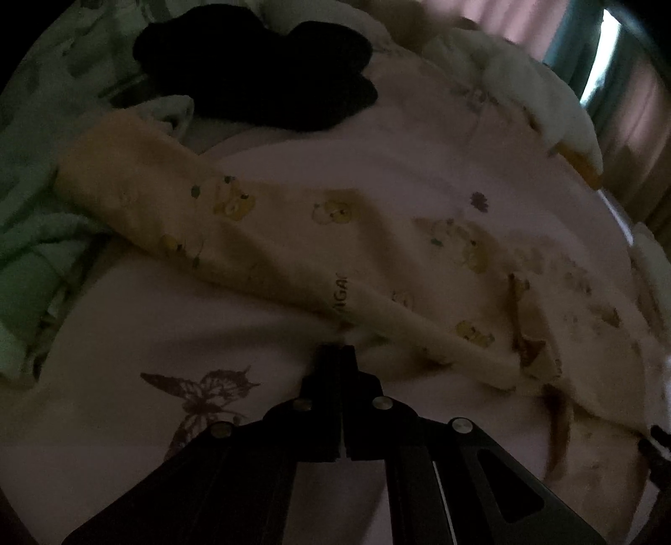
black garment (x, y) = 260,71
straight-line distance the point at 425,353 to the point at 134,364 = 129 millimetres
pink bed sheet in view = True
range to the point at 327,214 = 134 millimetres
